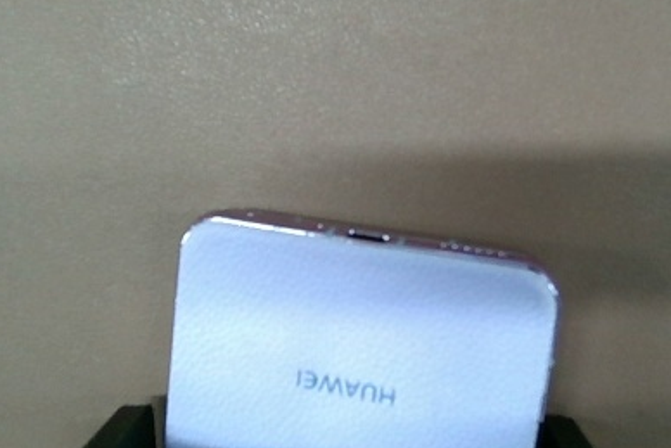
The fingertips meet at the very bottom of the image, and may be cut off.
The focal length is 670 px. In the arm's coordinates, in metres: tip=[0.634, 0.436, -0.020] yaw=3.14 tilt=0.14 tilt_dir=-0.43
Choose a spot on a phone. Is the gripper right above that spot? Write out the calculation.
Phone: at (357, 384)
Spot straight below the gripper: (354, 427)
Error right in the image ≈ 0.007 m
Error up in the image ≈ 0.023 m
Image right, in the arm's axes = (cos(yaw), sin(yaw)) = (cos(3.14), sin(3.14)) = (-1.000, 0.002)
Image up, in the arm's axes = (-sin(yaw), cos(yaw)) = (-0.002, -1.000)
Move = error right × image right + error up × image up = 0.007 × (-1.000, 0.002) + 0.023 × (-0.002, -1.000) = (-0.007, -0.023) m
New position = tip + move = (0.634, 0.436) + (-0.007, -0.023) = (0.627, 0.413) m
Length of the move = √((-0.007)² + (-0.023)²) = 0.024 m
Lined up (within 0.02 m)? 0.024 ≥ 0.02, so no
